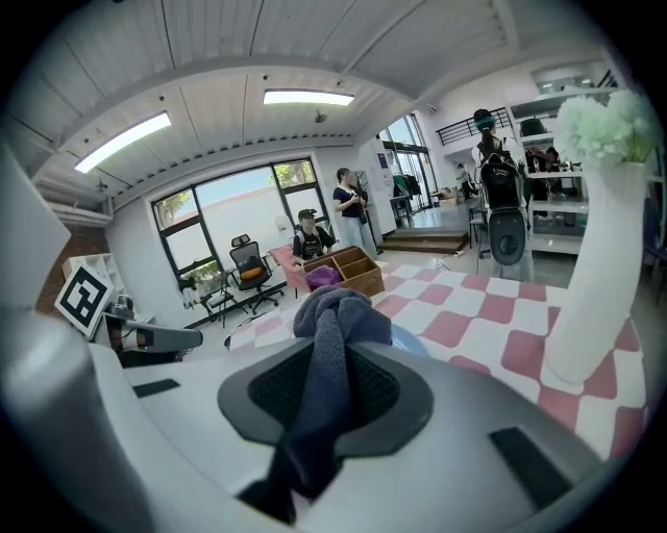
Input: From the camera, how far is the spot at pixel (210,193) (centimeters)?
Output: 248.1 cm
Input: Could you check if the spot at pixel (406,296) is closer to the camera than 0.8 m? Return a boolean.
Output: true
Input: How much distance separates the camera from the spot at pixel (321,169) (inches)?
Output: 126.7 in
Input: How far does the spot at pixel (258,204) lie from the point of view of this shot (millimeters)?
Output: 2945 mm
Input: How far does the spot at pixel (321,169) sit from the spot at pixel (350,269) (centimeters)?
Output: 349.8 cm
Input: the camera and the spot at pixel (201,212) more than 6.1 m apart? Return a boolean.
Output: false
